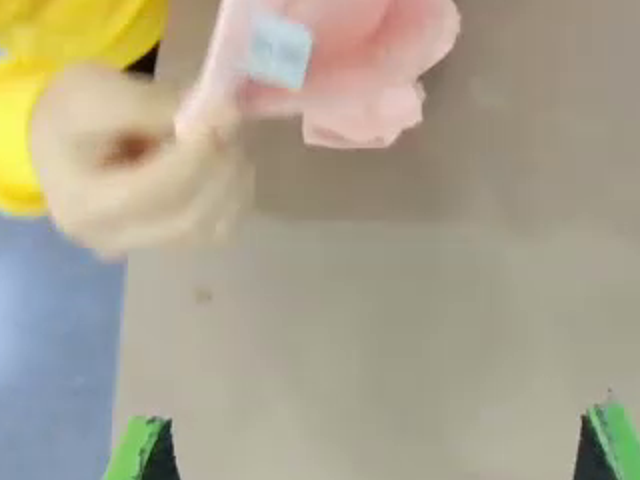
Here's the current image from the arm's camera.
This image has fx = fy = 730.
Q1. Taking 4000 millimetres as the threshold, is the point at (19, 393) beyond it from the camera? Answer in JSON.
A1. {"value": false}

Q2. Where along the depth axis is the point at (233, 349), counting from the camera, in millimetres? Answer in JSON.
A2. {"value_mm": 714}

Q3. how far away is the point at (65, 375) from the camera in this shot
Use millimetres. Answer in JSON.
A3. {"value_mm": 1997}

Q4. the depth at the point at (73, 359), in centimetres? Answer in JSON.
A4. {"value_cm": 198.0}

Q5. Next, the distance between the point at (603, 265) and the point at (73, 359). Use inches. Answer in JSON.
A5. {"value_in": 68.1}

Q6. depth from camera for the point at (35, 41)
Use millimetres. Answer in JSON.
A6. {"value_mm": 665}

